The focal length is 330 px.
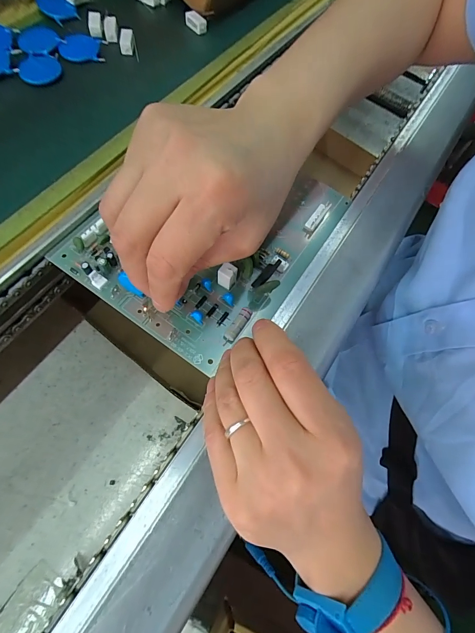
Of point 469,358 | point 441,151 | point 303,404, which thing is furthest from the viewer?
point 441,151

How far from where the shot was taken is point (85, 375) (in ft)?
0.95

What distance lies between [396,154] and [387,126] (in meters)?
0.22

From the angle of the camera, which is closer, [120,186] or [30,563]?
[120,186]

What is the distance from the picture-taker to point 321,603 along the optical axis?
0.544ft

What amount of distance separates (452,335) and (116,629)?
0.773ft

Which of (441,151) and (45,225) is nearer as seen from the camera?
(45,225)

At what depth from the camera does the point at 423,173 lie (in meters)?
0.28

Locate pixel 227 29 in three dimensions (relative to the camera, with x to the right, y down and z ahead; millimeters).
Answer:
(-10, -292, 334)

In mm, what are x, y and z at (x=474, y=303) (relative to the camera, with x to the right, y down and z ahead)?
(143, -8, 199)

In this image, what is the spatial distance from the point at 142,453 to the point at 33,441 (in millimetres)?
88

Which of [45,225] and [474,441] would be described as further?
[45,225]

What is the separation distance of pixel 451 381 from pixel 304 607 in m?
0.15

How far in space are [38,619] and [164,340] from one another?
21.5cm

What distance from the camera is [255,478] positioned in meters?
0.14

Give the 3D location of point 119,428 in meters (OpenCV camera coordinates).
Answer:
(-0.100, 0.095, 0.278)

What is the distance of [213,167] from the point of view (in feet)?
0.42

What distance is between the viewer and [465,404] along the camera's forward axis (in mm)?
192

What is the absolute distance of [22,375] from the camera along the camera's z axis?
0.29 meters

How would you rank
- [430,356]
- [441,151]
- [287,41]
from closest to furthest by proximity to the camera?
[430,356] < [441,151] < [287,41]

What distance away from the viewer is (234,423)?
15.3 centimetres

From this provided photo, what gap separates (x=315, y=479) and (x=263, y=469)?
2.2cm

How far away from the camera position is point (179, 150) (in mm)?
133
